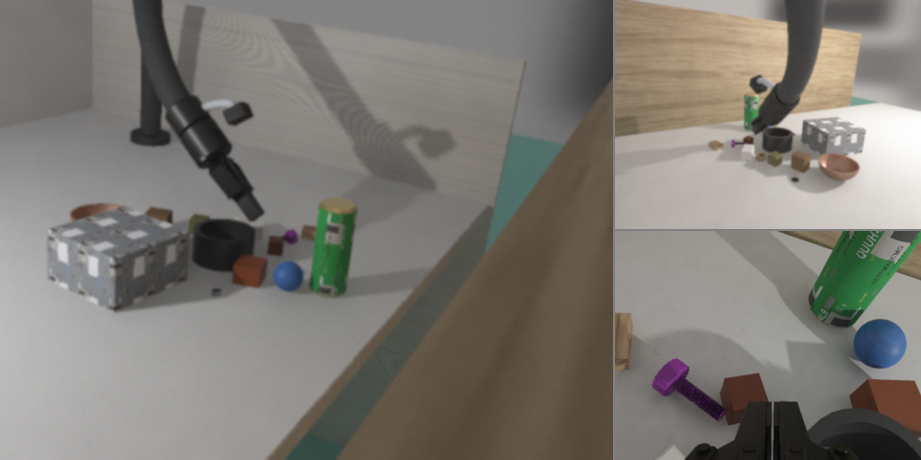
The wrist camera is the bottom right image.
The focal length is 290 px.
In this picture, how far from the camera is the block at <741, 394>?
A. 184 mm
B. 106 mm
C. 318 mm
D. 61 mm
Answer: A. 184 mm
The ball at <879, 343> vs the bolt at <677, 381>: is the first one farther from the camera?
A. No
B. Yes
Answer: B. Yes
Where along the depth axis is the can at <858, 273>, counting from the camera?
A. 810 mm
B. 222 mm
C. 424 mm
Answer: B. 222 mm
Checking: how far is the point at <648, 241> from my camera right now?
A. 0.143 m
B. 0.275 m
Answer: B. 0.275 m
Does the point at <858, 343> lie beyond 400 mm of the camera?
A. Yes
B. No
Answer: B. No
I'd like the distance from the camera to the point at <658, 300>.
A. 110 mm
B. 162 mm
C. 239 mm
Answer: C. 239 mm
